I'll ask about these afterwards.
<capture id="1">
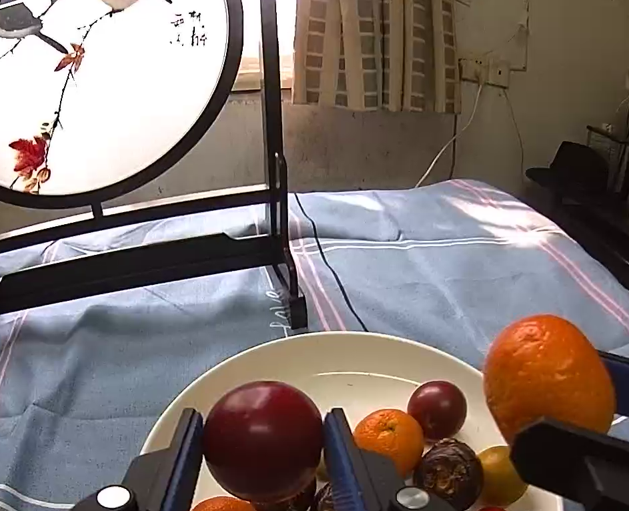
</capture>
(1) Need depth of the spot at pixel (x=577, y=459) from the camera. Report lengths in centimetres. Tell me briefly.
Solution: I'd estimate 6.9 cm.
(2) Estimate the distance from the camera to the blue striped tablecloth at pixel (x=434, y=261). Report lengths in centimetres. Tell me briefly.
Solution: About 48.6 cm from the camera.
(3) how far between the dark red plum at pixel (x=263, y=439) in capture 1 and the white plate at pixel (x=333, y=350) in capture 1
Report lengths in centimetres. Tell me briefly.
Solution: Estimated: 20.5 cm.
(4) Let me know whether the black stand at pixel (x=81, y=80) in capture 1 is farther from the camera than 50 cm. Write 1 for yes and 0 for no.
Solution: 0
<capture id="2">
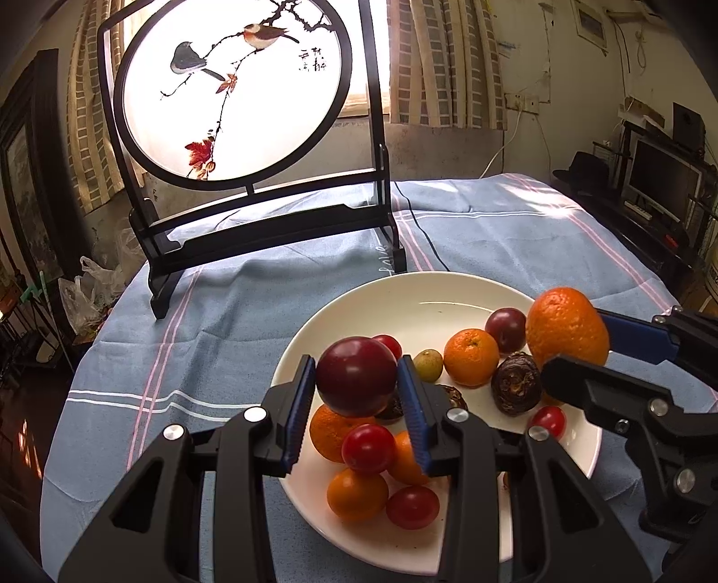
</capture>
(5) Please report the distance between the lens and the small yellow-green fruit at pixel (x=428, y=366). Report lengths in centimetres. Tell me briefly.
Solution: Approximately 19.6 cm.
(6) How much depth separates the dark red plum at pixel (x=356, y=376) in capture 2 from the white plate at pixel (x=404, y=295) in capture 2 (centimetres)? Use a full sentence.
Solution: The white plate at pixel (x=404, y=295) in capture 2 is farther by 15.7 cm.
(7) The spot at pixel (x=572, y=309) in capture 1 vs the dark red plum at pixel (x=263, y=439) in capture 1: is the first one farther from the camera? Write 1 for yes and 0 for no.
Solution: 1
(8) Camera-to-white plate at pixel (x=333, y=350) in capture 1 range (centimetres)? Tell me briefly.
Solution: It's roughly 30.1 cm from the lens.
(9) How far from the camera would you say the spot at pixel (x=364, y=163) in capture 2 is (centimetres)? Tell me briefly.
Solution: That's 96.3 cm.
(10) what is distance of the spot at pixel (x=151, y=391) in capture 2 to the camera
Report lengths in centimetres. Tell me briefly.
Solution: 21.9 cm, roughly.
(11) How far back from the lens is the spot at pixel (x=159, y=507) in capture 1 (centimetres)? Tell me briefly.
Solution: 6.5 cm, roughly.
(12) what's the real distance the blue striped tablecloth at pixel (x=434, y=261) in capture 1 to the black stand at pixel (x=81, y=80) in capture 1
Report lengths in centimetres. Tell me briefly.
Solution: It's about 42.2 cm.
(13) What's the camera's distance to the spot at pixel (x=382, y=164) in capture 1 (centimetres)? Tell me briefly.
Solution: Somewhere near 115.3 cm.
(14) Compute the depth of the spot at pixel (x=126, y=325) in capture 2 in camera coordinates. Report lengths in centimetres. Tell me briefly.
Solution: Somewhere near 29.4 cm.
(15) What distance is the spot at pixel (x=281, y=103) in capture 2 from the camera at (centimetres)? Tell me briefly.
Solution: It's 25.9 cm away.
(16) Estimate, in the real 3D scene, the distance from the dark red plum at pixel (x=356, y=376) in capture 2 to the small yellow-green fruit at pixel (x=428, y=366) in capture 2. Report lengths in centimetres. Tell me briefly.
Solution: Roughly 10.7 cm in a straight line.
